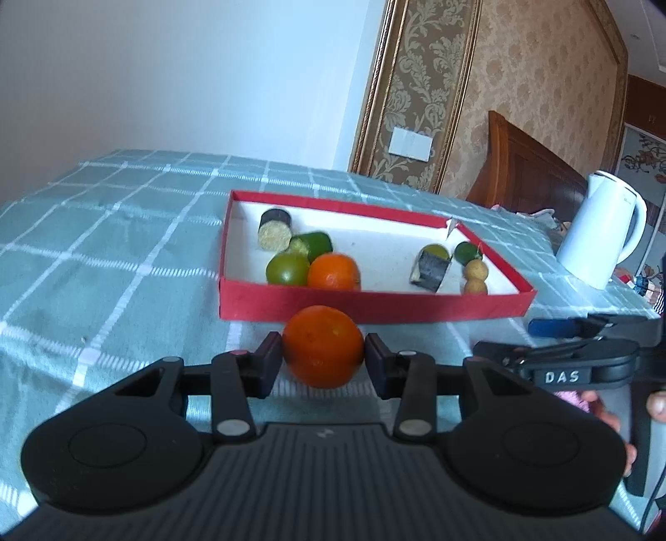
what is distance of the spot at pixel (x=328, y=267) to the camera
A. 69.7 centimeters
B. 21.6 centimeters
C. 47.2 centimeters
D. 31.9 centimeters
B. 21.6 centimeters
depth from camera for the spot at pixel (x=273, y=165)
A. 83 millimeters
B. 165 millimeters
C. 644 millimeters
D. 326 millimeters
C. 644 millimeters
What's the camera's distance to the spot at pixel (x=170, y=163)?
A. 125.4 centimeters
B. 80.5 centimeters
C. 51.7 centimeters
C. 51.7 centimeters
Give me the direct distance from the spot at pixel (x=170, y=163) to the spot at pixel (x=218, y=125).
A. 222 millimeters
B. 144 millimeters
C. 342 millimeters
C. 342 millimeters
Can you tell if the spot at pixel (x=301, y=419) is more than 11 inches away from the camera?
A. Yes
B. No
B. No
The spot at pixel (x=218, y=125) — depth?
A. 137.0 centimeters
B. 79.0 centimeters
B. 79.0 centimeters
